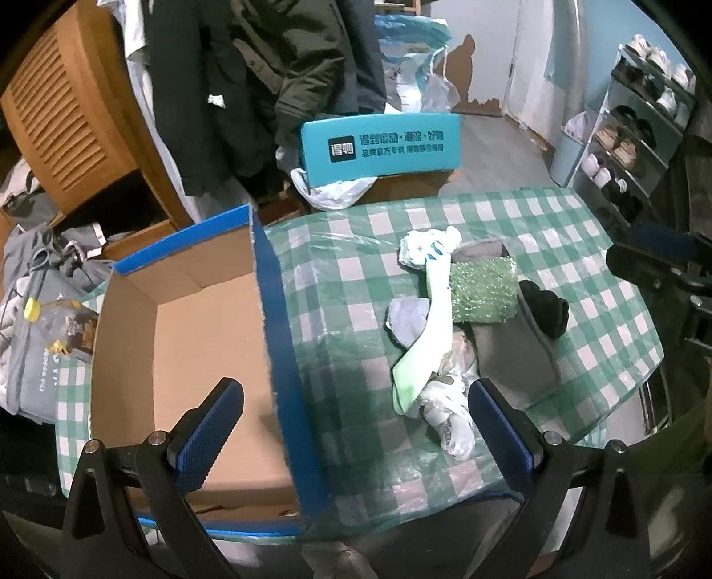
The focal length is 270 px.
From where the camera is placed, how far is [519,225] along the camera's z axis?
388 mm

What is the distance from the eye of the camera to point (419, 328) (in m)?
0.264

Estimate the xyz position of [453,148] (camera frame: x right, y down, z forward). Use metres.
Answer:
(0.220, -0.335, 0.511)

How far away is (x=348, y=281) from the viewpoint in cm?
34.0

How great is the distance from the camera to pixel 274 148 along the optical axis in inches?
21.30

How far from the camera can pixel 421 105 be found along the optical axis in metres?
0.471

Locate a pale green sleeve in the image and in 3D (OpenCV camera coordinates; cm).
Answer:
[434,329], at (7.8, 2.9, 25.8)

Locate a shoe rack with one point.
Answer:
(641, 129)

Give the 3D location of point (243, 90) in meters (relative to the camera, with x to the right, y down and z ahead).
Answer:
(-0.217, -0.408, 0.383)

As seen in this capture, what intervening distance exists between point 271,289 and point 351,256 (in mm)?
132

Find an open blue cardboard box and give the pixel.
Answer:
[271,311]

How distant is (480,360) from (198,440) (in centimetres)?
27.6

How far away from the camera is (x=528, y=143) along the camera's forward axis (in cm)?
121.8

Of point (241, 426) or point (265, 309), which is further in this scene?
point (241, 426)

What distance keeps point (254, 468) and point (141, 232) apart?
0.816 metres

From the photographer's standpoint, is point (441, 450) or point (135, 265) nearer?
point (441, 450)

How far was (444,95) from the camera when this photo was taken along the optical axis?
0.466 m

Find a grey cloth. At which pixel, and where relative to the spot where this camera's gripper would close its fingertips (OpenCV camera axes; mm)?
[511, 352], offset (179, 24, 139)

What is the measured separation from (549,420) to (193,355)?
1.461ft

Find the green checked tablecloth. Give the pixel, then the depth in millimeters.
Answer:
(578,276), 341 millimeters

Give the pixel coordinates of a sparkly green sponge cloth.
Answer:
[483, 289]

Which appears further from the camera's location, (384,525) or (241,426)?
(241,426)

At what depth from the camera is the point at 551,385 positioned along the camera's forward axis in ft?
0.813
